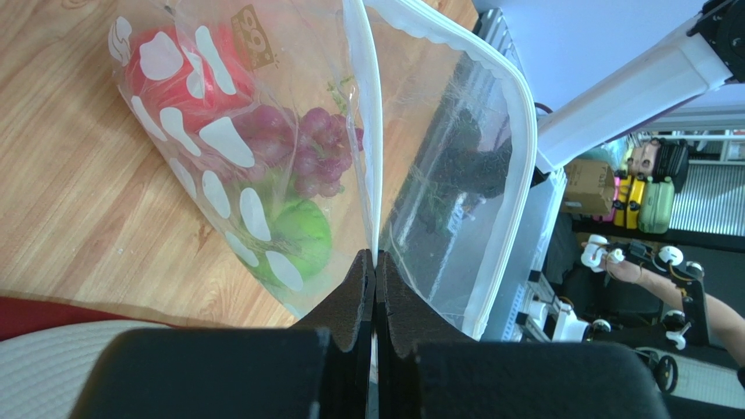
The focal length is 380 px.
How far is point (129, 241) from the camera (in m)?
0.276
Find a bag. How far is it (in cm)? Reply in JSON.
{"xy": [655, 214], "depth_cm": 356.6}
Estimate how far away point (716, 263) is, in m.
3.532
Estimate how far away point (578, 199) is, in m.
3.580
